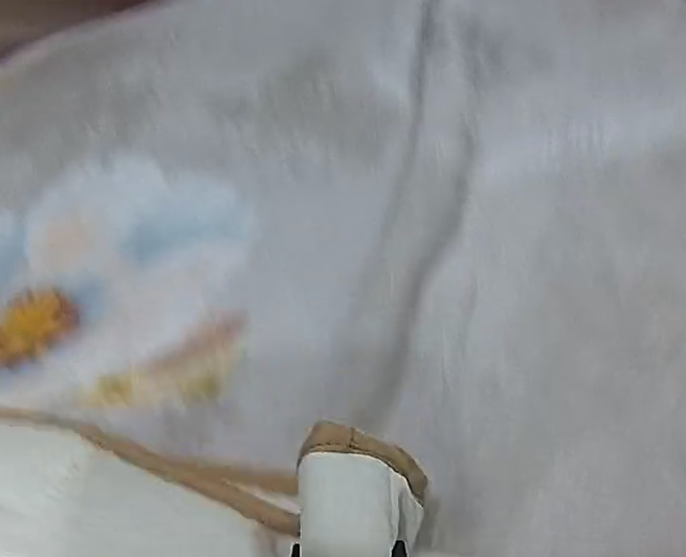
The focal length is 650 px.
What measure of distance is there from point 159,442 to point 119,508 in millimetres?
34

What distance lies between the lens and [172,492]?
144 mm

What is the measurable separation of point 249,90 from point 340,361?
18.0 centimetres

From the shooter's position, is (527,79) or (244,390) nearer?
(244,390)

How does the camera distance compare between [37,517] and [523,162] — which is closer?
[37,517]

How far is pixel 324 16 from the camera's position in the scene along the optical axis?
34.3cm

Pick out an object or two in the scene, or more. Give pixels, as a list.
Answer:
- tan-trimmed hem [358,443]

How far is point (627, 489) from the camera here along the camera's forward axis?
0.131 metres

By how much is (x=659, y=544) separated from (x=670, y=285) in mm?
86

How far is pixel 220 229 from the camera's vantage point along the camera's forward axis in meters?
0.248

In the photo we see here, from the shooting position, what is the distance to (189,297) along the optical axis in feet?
0.732

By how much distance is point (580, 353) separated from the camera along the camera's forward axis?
0.539 ft

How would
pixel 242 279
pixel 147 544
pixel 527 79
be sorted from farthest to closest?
pixel 527 79, pixel 242 279, pixel 147 544

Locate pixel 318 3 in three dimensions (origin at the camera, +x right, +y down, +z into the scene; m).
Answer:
(-0.014, -0.164, 0.355)

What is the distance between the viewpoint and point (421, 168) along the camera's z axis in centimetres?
23.8

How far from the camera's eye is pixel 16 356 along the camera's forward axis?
0.749 ft

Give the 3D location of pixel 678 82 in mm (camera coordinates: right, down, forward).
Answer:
(145, -93, 247)

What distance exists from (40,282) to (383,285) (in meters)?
0.159
